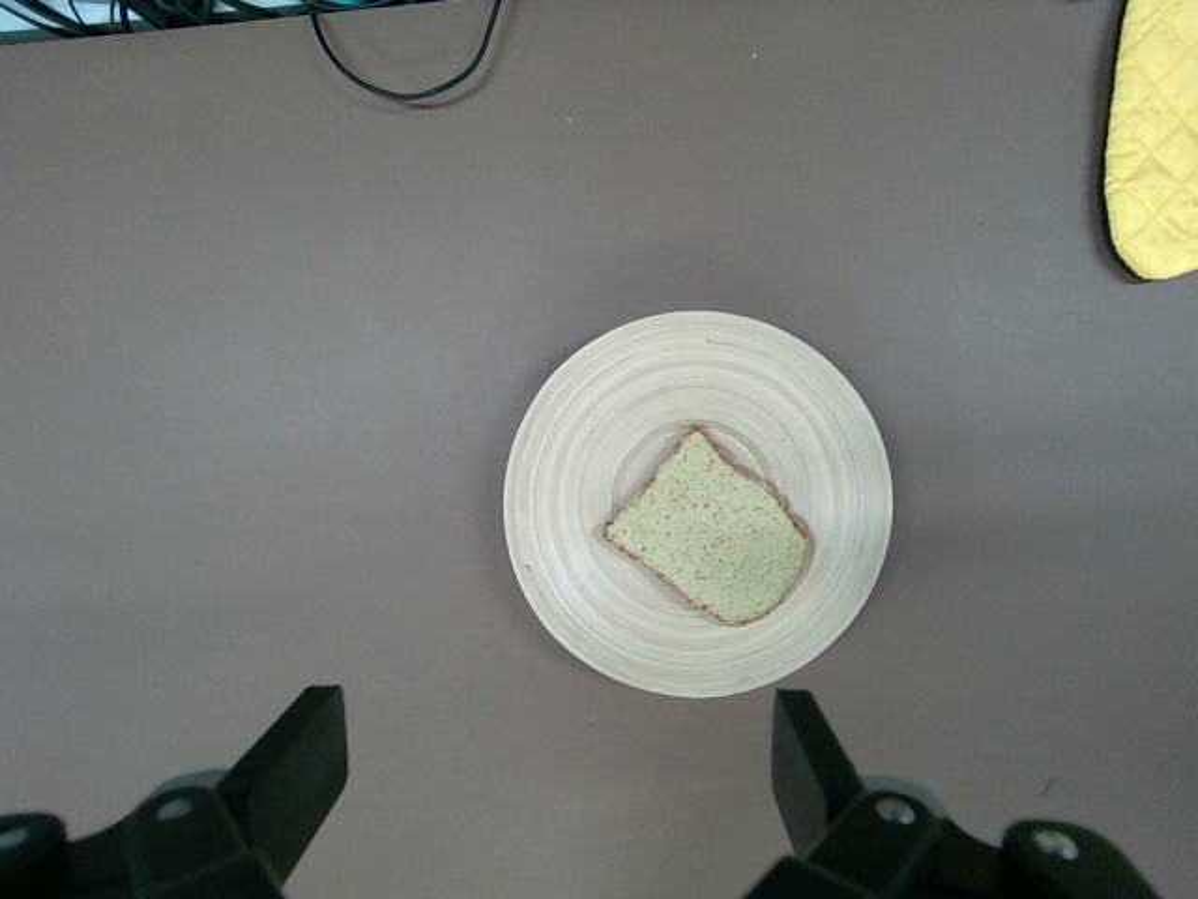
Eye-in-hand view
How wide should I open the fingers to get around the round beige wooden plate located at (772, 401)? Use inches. ~11.8 in.
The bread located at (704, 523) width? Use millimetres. ~143 mm.
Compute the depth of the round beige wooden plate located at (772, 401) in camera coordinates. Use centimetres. ~57.6 cm.
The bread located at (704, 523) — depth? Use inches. ~22.8 in.
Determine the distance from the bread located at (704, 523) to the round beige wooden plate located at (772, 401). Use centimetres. ~11.0 cm.
